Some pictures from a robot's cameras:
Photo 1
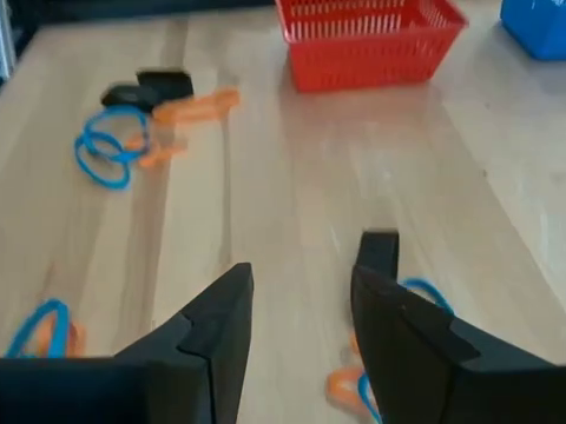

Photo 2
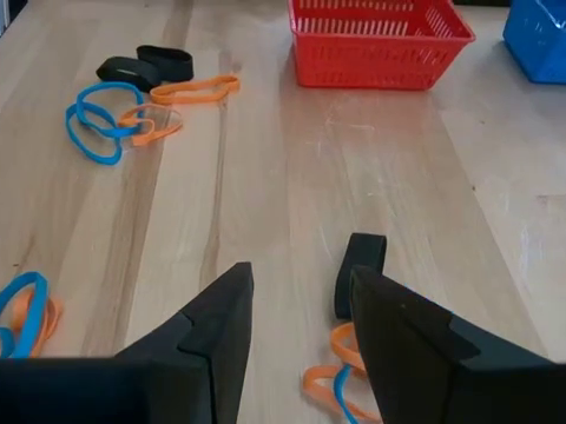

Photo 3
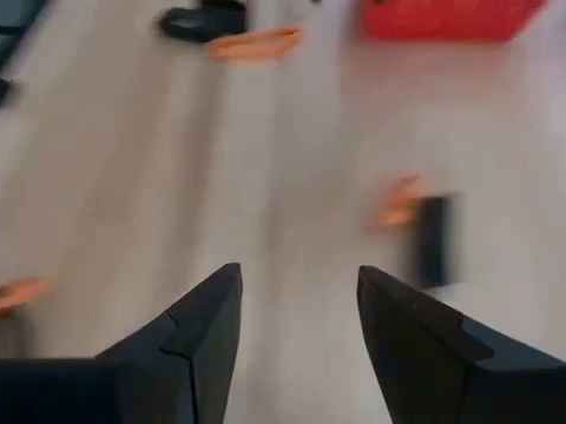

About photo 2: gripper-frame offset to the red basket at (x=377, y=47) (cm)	8.0 right, 7.3 up and 24.8 forward
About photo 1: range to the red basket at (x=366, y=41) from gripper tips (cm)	26.9
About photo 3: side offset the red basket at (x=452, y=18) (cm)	13.5 right
